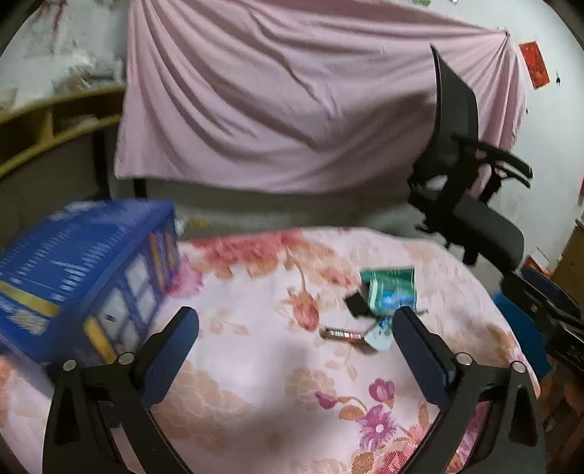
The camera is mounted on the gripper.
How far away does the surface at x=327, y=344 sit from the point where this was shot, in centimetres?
Around 16.9 cm.
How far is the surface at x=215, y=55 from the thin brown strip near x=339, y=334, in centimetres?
Around 98.1 cm.
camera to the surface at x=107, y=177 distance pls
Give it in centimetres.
Around 97.2 cm.
